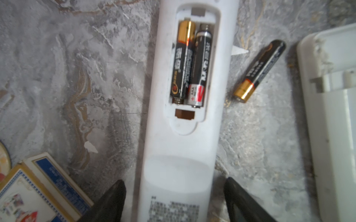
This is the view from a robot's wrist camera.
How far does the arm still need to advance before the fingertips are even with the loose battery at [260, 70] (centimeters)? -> 2.4 centimeters
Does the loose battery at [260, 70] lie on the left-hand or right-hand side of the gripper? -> right
